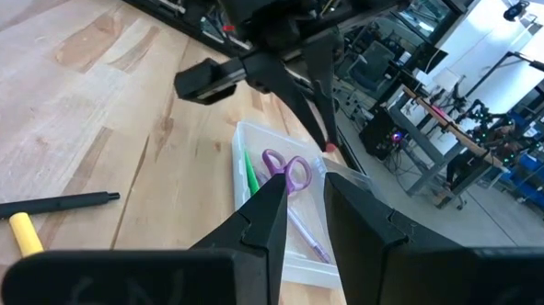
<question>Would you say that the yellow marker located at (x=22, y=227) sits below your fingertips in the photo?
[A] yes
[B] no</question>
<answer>A</answer>
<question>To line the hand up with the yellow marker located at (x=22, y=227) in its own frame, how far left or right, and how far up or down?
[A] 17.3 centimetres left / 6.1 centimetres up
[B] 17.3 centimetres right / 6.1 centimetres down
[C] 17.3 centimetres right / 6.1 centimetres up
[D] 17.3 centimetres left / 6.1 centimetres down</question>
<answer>D</answer>
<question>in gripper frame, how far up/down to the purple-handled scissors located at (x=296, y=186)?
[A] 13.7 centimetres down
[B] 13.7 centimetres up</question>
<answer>A</answer>
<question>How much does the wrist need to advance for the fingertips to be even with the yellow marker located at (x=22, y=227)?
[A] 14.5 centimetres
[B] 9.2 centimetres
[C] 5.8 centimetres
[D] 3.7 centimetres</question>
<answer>C</answer>
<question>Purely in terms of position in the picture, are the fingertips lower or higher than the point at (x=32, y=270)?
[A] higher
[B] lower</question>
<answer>A</answer>
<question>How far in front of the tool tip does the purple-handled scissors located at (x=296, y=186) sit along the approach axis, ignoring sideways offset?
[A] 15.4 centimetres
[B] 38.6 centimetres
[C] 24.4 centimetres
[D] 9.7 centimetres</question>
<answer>C</answer>
